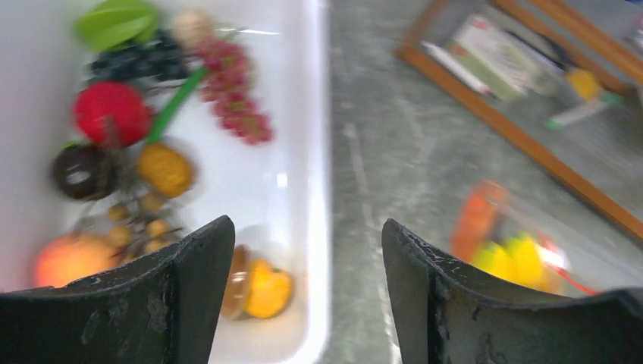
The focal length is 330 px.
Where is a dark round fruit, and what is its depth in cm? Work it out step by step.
Location: (83, 168)
Endpoints: (84, 145), (84, 199)
Apparent span = 199 - 145 = 54 px
Physical span: about 5.8 cm
Depth = focal length * physical span / apparent span = 330 * 5.8 / 54 = 35.4 cm
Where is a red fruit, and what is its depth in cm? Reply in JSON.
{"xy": [108, 101], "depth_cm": 34.6}
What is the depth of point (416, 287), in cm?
9.2
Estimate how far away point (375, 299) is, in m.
0.408
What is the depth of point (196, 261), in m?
0.102
